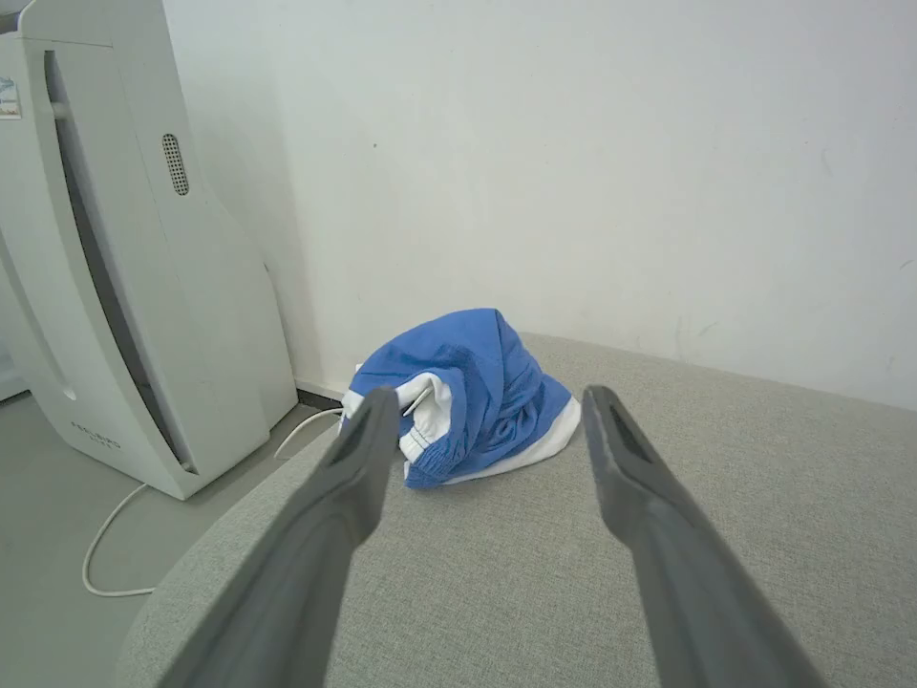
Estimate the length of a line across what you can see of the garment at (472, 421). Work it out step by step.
Physical span ~ 13.3 cm
Edges: (398, 336), (513, 468)
Apparent span = sqrt((513 - 398)**2 + (468 - 336)**2) = 175 px
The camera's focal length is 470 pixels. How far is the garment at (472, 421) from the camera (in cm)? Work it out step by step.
Distance = focal length * physical span / apparent span = 470 * 13.3 / 175 = 35.7 cm
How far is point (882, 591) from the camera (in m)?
0.26
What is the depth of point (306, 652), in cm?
5.8
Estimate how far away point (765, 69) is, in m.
0.54
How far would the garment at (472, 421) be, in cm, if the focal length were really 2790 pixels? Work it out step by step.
Distance = focal length * physical span / apparent span = 2790 * 13.3 / 175 = 212.0 cm
